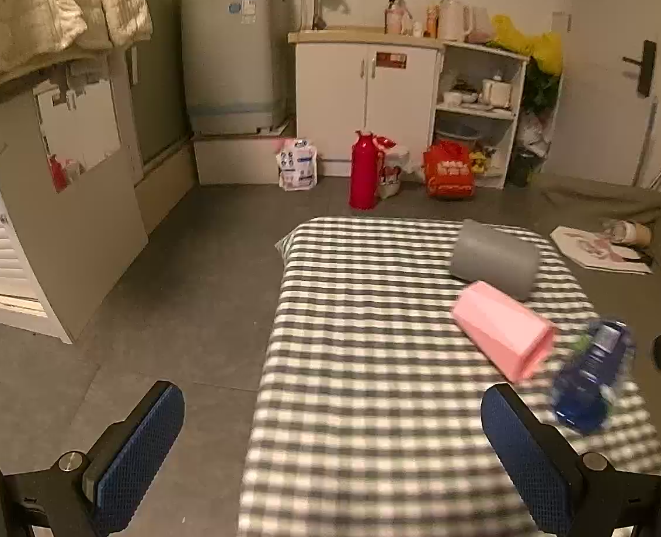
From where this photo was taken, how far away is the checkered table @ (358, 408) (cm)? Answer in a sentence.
By my estimate, the checkered table @ (358, 408) is 29 centimetres from the camera.

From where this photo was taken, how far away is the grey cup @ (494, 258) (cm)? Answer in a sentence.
By my estimate, the grey cup @ (494, 258) is 37 centimetres from the camera.

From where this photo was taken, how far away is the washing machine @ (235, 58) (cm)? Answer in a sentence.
By my estimate, the washing machine @ (235, 58) is 149 centimetres from the camera.

